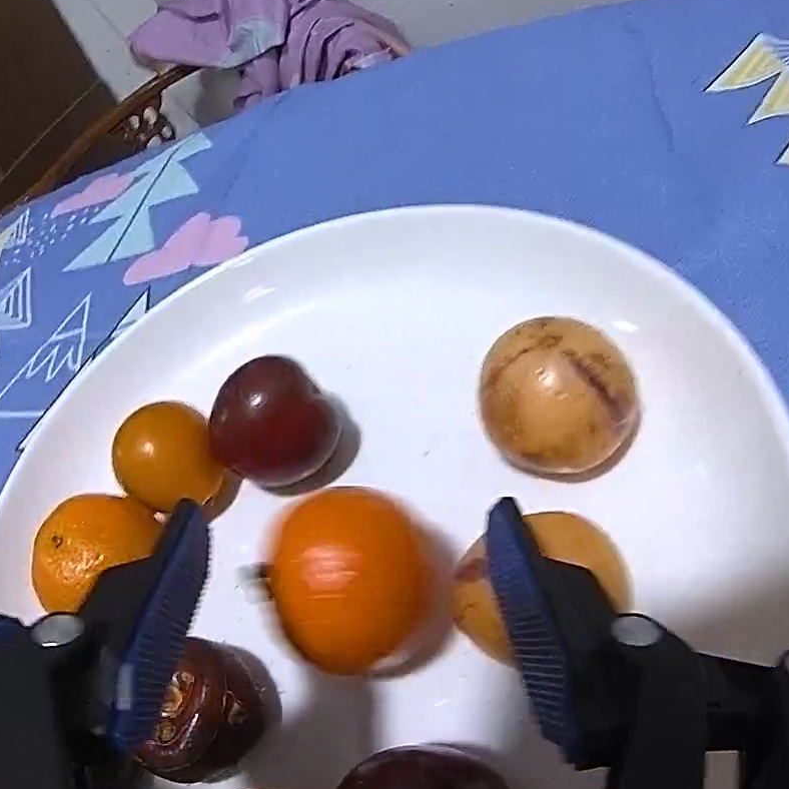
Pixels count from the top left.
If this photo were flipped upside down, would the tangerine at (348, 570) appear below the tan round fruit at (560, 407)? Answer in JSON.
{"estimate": "no"}
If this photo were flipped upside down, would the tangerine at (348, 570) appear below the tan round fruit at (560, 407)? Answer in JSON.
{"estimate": "no"}
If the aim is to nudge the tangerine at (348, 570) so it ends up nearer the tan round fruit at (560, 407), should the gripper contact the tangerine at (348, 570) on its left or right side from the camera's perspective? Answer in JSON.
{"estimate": "left"}
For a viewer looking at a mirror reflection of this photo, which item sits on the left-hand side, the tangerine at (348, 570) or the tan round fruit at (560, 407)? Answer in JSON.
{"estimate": "the tan round fruit"}
